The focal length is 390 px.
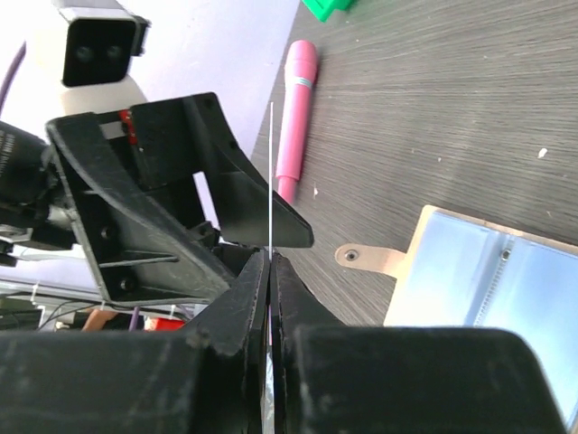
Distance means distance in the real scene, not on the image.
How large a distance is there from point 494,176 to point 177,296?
208mm

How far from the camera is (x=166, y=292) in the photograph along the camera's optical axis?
19.8 cm

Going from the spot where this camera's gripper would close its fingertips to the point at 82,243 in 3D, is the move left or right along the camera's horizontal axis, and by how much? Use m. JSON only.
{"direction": "left", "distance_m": 0.099}

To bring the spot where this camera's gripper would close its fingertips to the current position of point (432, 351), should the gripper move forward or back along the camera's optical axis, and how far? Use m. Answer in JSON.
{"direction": "back", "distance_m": 0.116}

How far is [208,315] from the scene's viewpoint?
8.6 cm

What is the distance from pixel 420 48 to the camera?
1.161 feet

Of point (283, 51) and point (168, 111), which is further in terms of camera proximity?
point (283, 51)

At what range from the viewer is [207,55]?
0.730 meters

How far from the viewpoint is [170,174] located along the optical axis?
0.234 meters

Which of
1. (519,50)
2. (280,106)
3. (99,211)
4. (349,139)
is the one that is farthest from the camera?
(280,106)

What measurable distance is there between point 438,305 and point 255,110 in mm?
619

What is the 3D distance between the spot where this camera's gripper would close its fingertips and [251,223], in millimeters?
94

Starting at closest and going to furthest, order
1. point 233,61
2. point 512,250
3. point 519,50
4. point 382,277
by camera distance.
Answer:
1. point 512,250
2. point 519,50
3. point 382,277
4. point 233,61

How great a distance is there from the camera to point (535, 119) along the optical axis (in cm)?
23.6

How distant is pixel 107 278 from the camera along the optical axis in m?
0.200

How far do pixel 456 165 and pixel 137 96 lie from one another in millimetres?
222

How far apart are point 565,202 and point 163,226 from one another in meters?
0.208

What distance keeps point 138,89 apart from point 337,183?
0.815 feet

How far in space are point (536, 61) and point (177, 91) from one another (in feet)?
2.051

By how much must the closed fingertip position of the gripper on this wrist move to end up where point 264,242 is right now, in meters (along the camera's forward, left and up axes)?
(0.091, 0.008, 0.002)

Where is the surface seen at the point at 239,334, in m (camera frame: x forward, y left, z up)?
(0.073, 0.009, -0.022)

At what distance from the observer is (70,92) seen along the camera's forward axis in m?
0.209

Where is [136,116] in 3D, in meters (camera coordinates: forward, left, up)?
(0.219, 0.087, 0.057)

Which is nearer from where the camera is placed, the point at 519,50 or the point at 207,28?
the point at 519,50

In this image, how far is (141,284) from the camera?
20.8 cm

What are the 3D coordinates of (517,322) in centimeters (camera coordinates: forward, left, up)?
(21.0, -12.1, -5.6)

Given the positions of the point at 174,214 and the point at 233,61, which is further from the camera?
the point at 233,61
